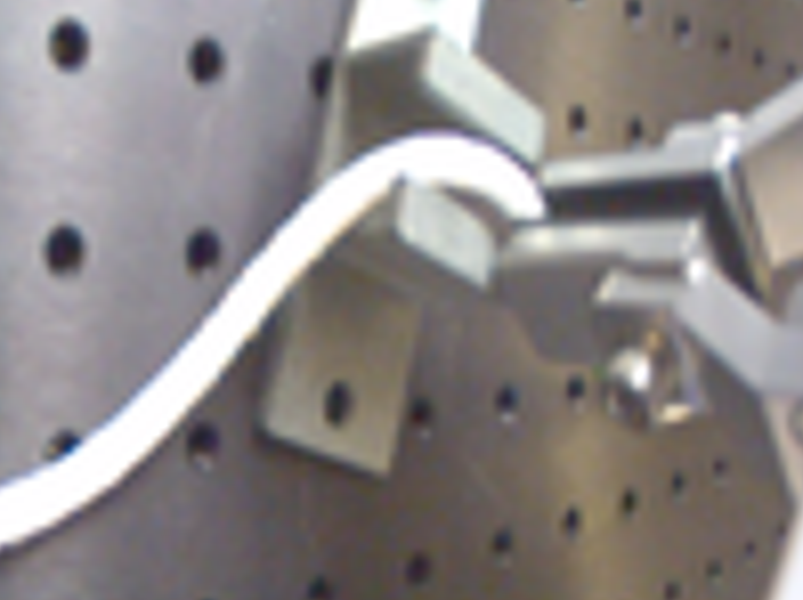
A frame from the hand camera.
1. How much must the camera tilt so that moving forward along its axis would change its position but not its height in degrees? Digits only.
50
